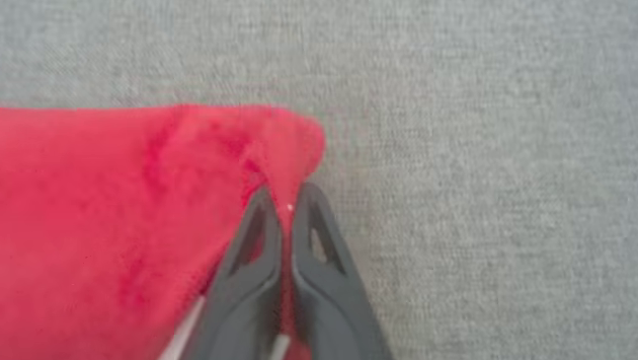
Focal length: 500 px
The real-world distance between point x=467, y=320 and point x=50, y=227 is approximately 0.107 m.
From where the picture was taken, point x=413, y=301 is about 0.125 m away.
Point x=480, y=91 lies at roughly 0.147 m from the camera.
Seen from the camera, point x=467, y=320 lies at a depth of 0.124 m.
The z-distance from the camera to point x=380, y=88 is 0.146 m.
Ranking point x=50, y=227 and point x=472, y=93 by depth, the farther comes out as point x=472, y=93.
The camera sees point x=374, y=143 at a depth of 0.140 m.
